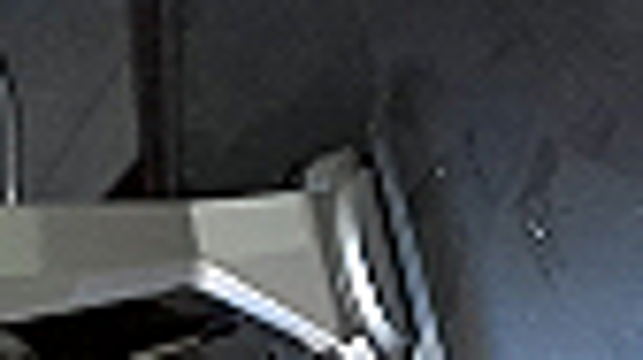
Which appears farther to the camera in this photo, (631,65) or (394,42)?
(394,42)

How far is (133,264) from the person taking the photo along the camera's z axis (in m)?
0.238

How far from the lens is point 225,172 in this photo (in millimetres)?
509

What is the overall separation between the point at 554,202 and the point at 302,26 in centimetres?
24.1

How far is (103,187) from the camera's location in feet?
1.729

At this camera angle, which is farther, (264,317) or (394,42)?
(394,42)

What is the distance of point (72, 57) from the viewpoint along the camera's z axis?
1.850 ft

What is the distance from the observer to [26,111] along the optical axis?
0.575m

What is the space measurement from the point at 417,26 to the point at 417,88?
0.139 feet

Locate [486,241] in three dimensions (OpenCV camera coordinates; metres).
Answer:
(0.099, 0.037, 0.392)

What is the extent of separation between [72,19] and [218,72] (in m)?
0.131

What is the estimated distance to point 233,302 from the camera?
28.6cm

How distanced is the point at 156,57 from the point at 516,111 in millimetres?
301

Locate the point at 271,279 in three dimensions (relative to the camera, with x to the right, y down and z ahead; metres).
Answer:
(-0.020, 0.043, 0.298)

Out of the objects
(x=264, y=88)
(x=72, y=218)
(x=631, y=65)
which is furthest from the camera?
(x=264, y=88)

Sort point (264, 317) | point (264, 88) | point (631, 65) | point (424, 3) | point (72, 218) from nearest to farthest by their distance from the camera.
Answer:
point (72, 218)
point (264, 317)
point (631, 65)
point (424, 3)
point (264, 88)

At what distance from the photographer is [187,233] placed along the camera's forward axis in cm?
26.6

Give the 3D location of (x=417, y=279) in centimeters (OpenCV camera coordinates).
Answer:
(5.5, 5.6, 37.5)

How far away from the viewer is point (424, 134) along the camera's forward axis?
42.0cm

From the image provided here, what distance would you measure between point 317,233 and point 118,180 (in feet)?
0.791

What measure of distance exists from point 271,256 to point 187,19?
32.8cm

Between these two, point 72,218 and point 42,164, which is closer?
point 72,218

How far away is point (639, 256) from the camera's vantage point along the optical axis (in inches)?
13.84
